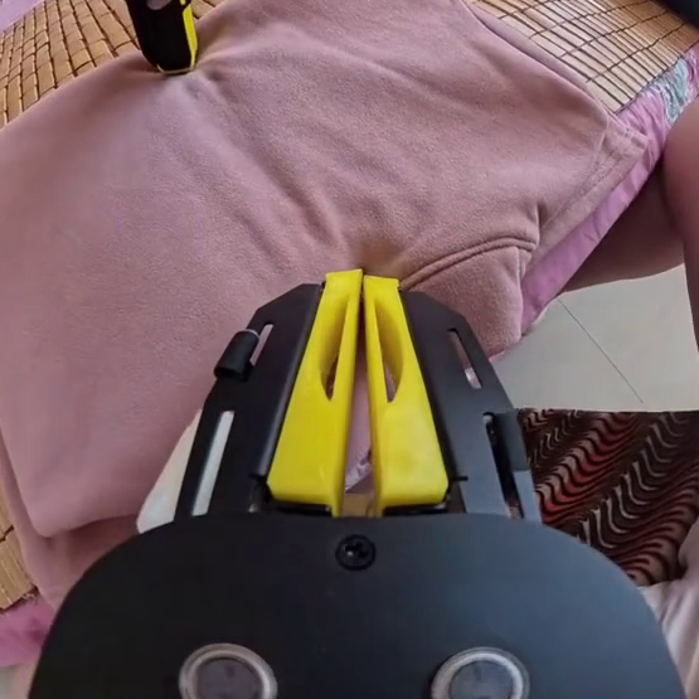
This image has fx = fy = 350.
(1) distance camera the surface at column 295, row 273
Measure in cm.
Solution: 15.9
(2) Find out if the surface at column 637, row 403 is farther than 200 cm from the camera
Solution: No
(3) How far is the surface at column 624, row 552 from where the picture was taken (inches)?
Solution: 7.6
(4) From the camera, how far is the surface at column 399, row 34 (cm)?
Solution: 17.1
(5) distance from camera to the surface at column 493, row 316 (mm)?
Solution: 156
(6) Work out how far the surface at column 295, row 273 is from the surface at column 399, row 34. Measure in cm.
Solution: 18.0
